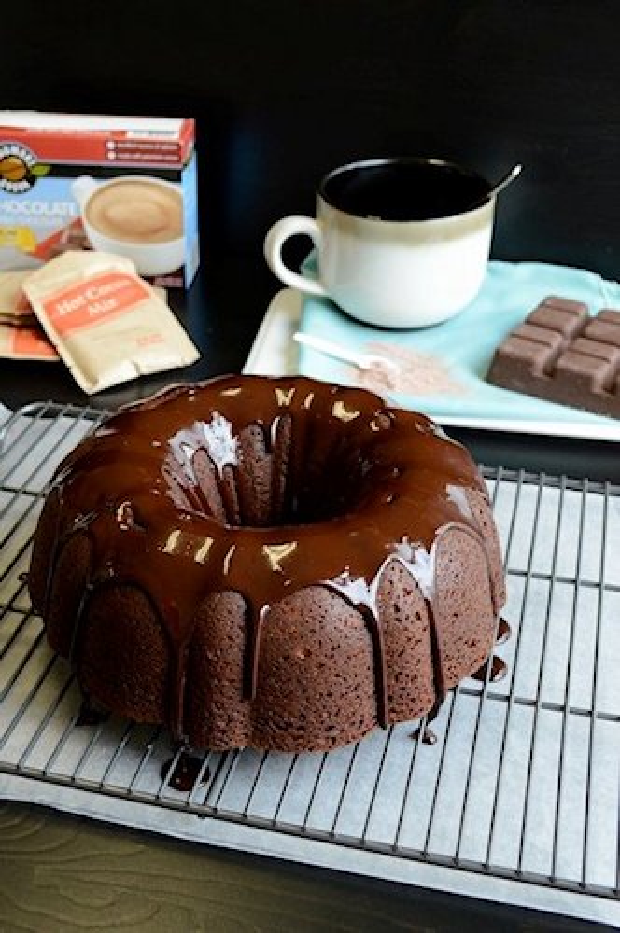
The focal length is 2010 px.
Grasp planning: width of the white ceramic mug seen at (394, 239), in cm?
Approximately 10.7 cm.

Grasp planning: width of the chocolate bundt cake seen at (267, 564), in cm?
Approximately 23.0 cm.

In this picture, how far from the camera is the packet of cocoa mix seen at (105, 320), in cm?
Approximately 127.3 cm.

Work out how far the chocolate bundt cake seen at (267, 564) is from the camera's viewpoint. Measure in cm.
Approximately 96.4 cm.

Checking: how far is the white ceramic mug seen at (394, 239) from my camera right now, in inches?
Approximately 48.5 in.

